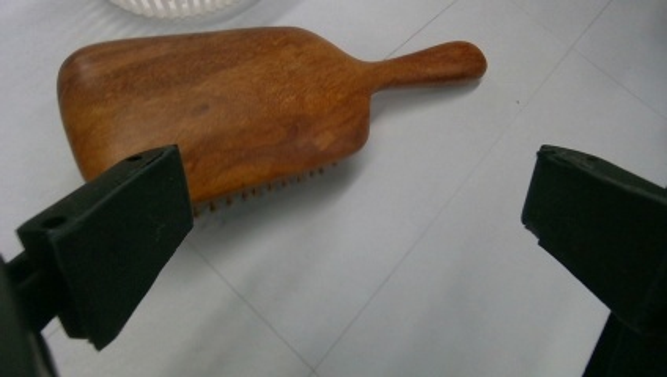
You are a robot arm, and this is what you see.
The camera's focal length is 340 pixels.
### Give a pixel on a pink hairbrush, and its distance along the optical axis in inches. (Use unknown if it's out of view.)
unknown

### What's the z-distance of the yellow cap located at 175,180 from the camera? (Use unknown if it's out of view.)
unknown

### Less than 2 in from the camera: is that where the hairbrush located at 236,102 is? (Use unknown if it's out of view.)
no

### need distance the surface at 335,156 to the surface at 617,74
Estimated: 10.2 in.

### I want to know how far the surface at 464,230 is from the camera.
About 7.7 in from the camera.

